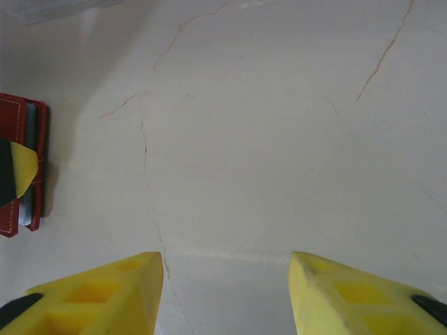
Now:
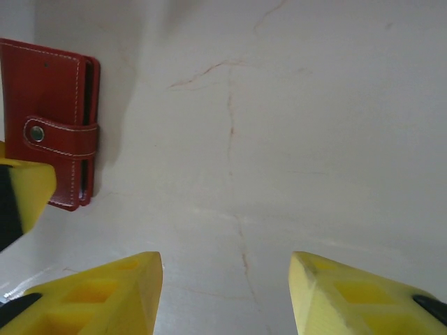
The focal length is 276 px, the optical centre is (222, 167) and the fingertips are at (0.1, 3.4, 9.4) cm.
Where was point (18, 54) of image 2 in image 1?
out of view
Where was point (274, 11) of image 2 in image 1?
[166, 52]
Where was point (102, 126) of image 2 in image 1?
[50, 158]
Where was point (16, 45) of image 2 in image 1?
out of view
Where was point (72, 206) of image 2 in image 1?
[11, 233]
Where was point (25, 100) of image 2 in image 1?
out of view
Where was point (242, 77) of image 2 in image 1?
[149, 105]
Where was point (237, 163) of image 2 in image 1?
[152, 177]
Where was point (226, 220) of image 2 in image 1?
[149, 228]
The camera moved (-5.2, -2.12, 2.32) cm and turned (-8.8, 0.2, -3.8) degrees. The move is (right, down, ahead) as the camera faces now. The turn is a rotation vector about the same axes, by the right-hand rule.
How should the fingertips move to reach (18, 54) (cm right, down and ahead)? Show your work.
Same point in image 1: out of view, so can't triangulate
Depth by eye ≈ 16.6 cm
Right of the camera ≈ -12.4 cm
Down from the camera ≈ -6.9 cm
From the fingertips = (right, down, depth) - fingertips = (-12.4, -6.9, 16.6) - (0.1, 3.4, 9.4) = (-12.5, -10.3, 7.2) cm
Would the fingertips close on that exact spot? no
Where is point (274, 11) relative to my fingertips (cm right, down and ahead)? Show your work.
Same point in image 1: (166, 52)
Lens distortion: small
Corrected for the turn = (166, 52) rotated by (8.8, -0.2, 3.8) degrees = (170, -6)
Shift in x = 170 - 274 = -104 px
Pixels from centre = 170 - 222 = -52 px
Depth = (focal length · move right - pixels from centre · move ahead) / shift = (276 · (-5.2) - (-52) · 2.32) / (-104) = (-1435.2 - (-120.64)) / (-104) = -1314.56 / (-104) = 12.6 cm
Right of the camera ≈ 2.5 cm
Down from the camera ≈ -7.2 cm
From the fingertips = (right, down, depth) - fingertips = (2.5, -7.2, 12.6) - (0.1, 3.4, 9.4) = (2.4, -10.6, 3.2) cm
Would the fingertips close on that exact spot? no
